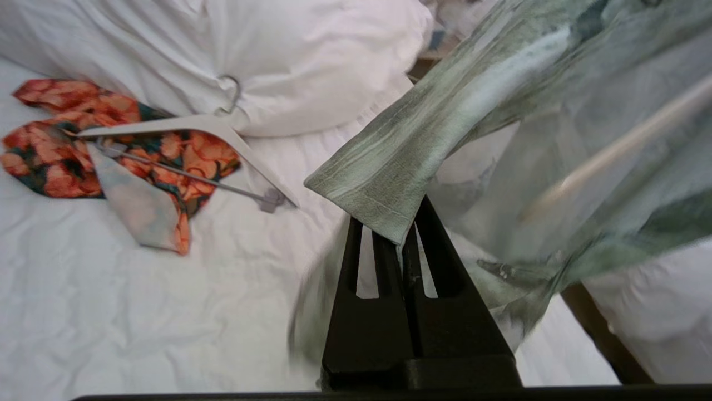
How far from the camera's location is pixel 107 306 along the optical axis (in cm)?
55.4

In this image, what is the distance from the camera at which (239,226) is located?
2.295 ft

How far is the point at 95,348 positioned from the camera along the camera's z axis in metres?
0.516

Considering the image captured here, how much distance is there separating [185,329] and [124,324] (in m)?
0.088

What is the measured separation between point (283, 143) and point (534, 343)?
0.684 m

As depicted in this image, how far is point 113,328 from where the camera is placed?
21.16 inches

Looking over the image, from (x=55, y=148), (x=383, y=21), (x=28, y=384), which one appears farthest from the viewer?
(x=383, y=21)

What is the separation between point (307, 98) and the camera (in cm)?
81.2

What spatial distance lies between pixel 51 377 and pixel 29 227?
0.263 metres

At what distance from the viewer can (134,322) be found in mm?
549

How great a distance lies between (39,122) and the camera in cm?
65.3

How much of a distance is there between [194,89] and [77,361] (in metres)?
0.521

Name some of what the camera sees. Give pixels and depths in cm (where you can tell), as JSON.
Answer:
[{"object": "orange-red floral garment", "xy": [63, 160], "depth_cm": 64.2}, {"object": "sleeve", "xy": [390, 166]}]

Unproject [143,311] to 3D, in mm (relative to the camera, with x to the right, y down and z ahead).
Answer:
(-332, 165, 563)

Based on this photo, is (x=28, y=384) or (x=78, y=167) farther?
(x=78, y=167)

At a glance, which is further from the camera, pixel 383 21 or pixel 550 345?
pixel 383 21

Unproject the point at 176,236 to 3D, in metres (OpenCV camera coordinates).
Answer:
(-0.318, 0.055, 0.639)

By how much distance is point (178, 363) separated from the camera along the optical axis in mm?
528
